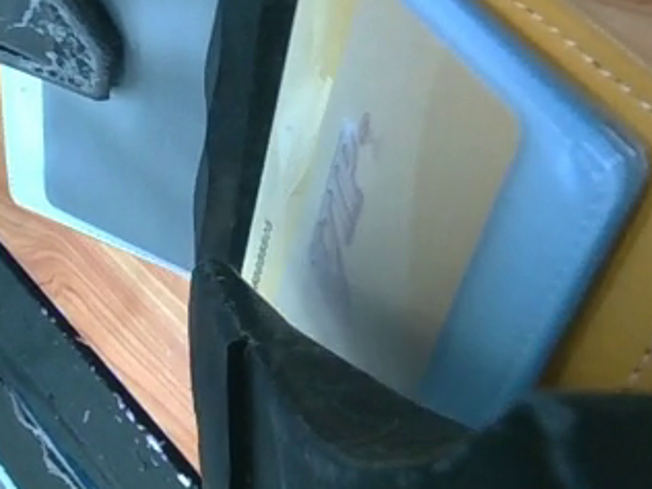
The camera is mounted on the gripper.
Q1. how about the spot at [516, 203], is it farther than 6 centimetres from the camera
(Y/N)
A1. Y.

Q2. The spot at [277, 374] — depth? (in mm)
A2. 93 millimetres, roughly.

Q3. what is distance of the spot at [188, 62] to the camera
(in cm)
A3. 16.1 centimetres from the camera.

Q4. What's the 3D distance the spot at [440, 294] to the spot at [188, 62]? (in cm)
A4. approx 6.8 centimetres

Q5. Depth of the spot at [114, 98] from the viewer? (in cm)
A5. About 17.3 centimetres from the camera.

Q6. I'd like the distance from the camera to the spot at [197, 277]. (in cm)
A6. 13.6 centimetres, roughly.

